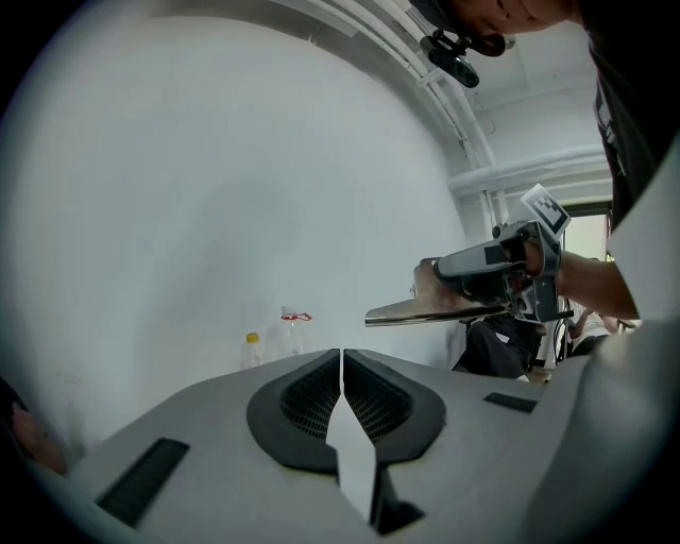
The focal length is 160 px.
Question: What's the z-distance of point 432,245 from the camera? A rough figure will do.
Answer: Its depth is about 102 centimeters.

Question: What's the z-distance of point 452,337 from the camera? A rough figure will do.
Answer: Its depth is about 129 centimeters.

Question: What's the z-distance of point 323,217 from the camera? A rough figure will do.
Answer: Its depth is about 49 centimeters.

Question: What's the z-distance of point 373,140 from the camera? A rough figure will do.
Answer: Its depth is about 70 centimeters.

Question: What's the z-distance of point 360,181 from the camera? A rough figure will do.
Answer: Its depth is about 61 centimeters.

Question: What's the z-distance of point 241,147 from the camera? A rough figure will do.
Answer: Its depth is about 33 centimeters.

